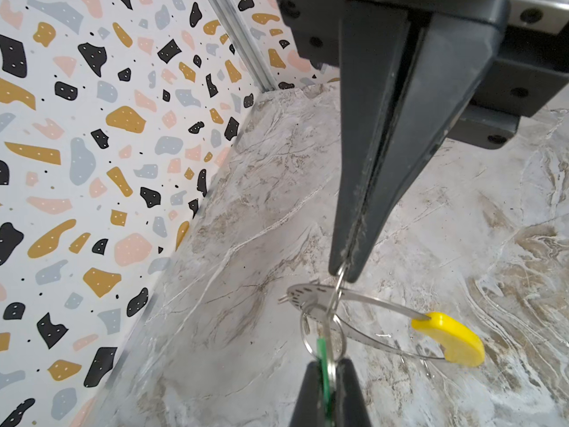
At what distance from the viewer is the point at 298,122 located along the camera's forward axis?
2.100ft

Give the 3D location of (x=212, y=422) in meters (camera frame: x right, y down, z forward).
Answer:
(-0.087, 0.246, 0.390)

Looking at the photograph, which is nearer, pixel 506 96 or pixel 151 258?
pixel 506 96

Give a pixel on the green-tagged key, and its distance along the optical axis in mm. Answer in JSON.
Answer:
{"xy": [322, 358], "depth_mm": 89}

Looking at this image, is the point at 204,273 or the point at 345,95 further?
the point at 204,273

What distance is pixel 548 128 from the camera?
14.71 inches

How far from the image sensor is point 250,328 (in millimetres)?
435

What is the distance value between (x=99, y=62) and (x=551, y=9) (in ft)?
1.929

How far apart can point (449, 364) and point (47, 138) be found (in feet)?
1.913

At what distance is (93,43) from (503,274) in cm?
65.4

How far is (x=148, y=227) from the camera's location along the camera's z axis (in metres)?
0.585

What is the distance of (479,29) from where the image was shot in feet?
0.242

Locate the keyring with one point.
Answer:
(385, 305)

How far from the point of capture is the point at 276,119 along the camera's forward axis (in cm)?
68.4

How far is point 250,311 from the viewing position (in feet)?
1.476

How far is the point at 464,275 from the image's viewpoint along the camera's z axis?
33.2cm

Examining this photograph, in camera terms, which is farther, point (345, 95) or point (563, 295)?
point (563, 295)

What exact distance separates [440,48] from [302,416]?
3.80 inches

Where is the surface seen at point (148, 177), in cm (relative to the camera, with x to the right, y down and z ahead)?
(-24.2, -6.1, 58.1)
